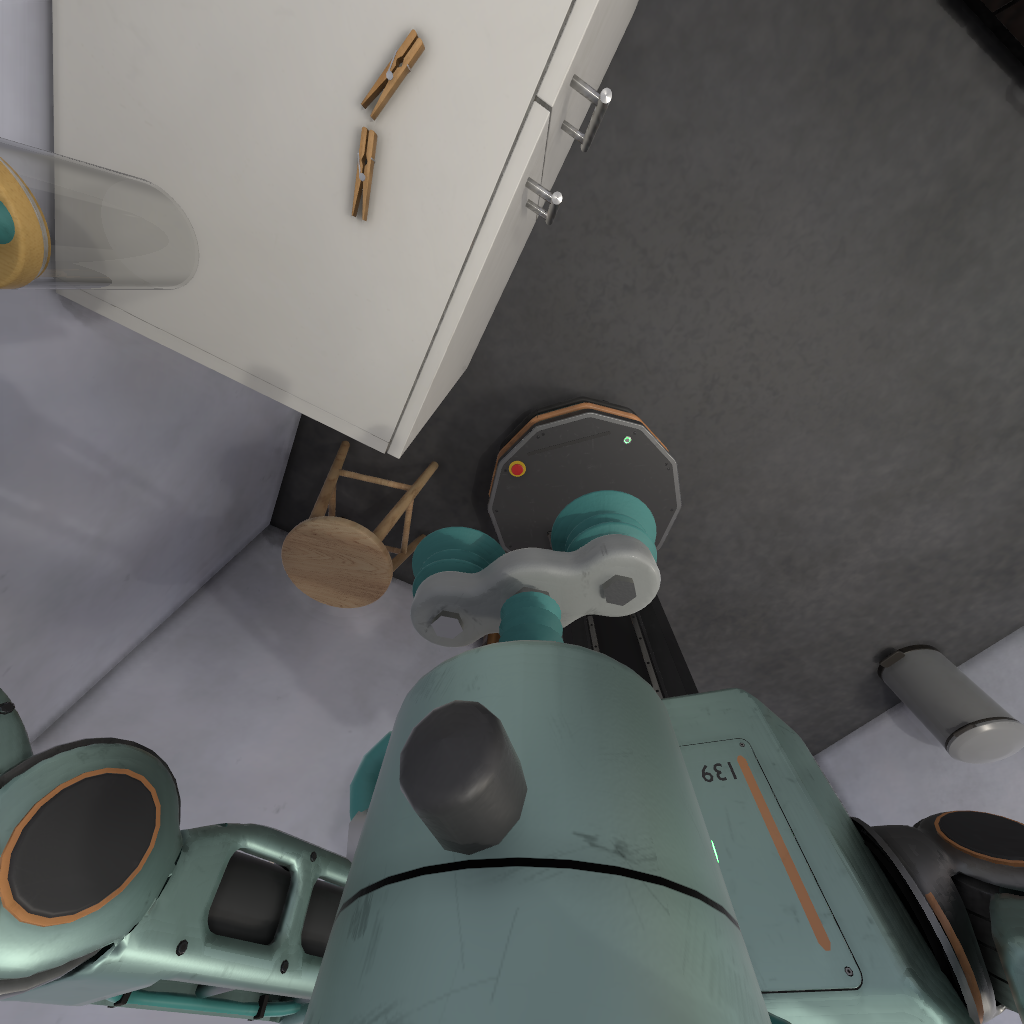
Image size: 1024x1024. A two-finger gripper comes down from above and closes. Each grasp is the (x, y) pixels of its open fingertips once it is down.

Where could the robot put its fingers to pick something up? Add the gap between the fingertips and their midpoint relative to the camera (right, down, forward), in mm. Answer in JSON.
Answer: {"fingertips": [[375, 53], [408, 98]], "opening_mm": 39, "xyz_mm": [-108, -395, 368]}

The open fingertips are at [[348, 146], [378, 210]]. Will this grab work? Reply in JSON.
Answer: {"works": false, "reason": "slips"}

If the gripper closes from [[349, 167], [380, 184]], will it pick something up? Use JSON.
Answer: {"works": true}

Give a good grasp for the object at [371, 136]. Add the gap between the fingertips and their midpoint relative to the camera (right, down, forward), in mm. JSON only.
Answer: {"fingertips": [[345, 168], [383, 183]], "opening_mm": 37, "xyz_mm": [-146, -334, 403]}

